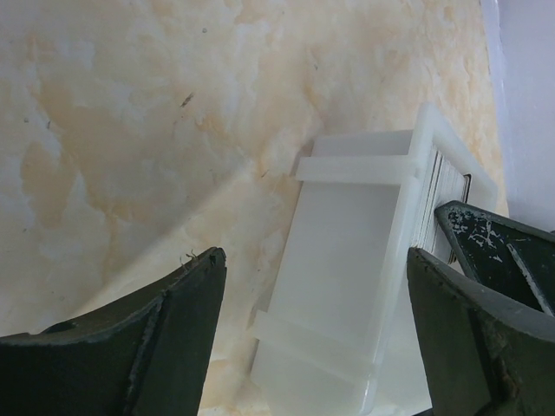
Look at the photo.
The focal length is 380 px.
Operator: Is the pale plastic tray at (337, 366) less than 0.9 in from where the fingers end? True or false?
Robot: false
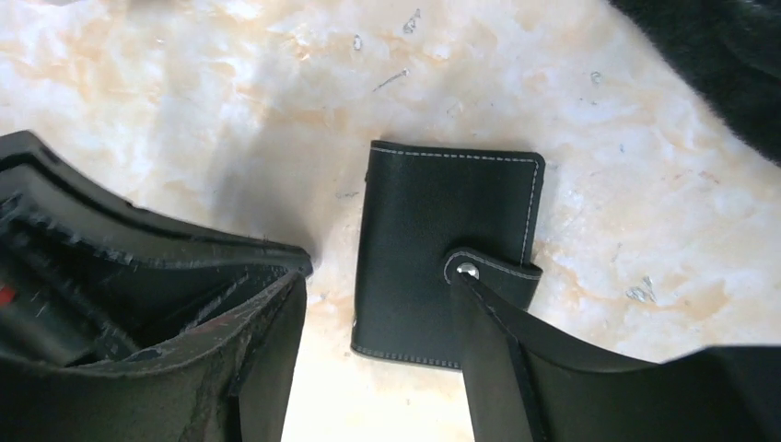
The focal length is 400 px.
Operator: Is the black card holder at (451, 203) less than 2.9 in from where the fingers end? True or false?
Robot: true
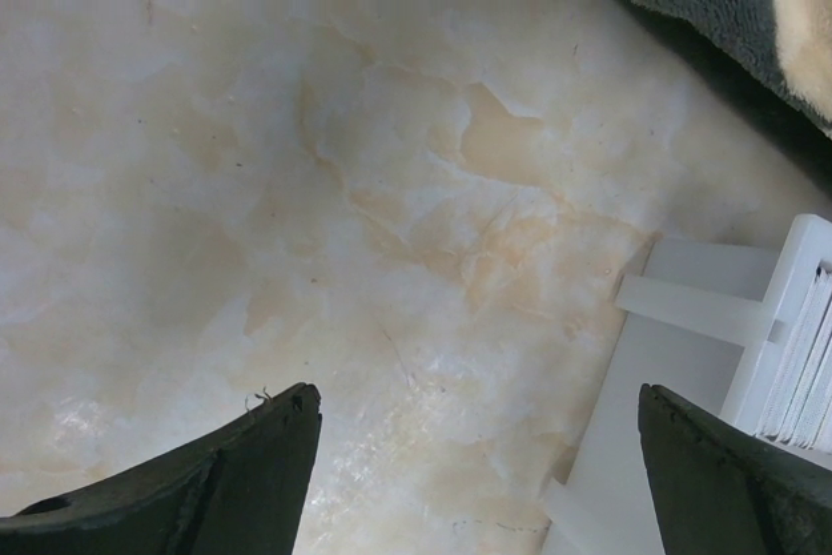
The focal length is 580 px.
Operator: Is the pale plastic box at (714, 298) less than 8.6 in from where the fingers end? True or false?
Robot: true
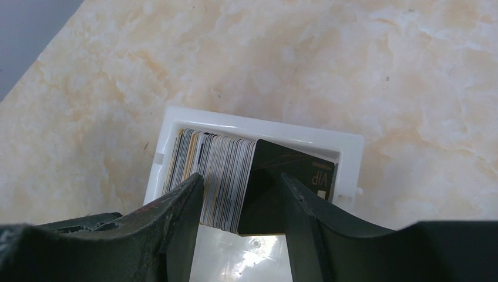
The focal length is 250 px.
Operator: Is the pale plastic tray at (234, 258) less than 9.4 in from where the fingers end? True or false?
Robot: true
